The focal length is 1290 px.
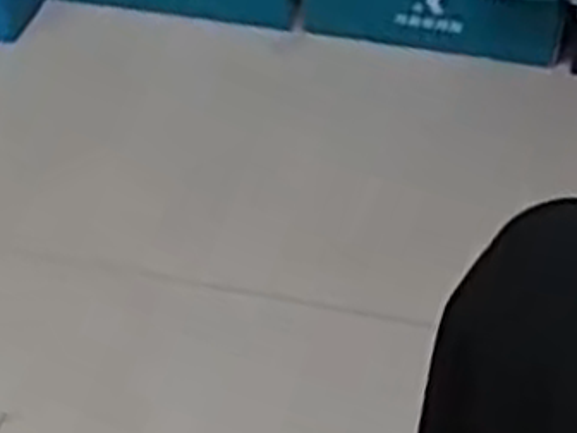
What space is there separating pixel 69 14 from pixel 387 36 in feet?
1.30

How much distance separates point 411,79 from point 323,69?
0.363 feet

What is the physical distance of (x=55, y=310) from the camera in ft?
4.50

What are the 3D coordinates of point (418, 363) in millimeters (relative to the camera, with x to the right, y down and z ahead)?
(131, 148, 1305)

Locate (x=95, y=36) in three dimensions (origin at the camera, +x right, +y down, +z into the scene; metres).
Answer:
(-0.239, -0.223, 1.601)

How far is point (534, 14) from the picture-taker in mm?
1480

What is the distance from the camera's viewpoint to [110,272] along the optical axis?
132.4 cm

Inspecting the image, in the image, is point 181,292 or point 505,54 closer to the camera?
point 181,292

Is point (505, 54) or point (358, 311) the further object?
point (505, 54)

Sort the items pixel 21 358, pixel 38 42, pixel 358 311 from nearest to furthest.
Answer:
1. pixel 358 311
2. pixel 21 358
3. pixel 38 42

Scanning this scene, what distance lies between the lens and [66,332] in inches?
54.69

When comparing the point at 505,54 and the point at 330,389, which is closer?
the point at 330,389

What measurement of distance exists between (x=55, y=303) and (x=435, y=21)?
0.56 meters

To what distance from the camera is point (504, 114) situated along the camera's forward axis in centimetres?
159.0

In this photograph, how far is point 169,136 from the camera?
65.80 inches

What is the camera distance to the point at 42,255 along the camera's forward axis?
1.33 m

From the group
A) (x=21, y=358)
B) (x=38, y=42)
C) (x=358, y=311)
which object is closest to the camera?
(x=358, y=311)

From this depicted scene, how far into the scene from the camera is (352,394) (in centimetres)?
135.8

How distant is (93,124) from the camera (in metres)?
1.64

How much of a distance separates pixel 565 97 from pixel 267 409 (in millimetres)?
521

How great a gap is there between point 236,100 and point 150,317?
0.40 metres

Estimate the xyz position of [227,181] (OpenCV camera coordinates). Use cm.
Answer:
(-8.0, -4.6, 169.8)

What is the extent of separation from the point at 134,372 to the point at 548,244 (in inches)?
35.75
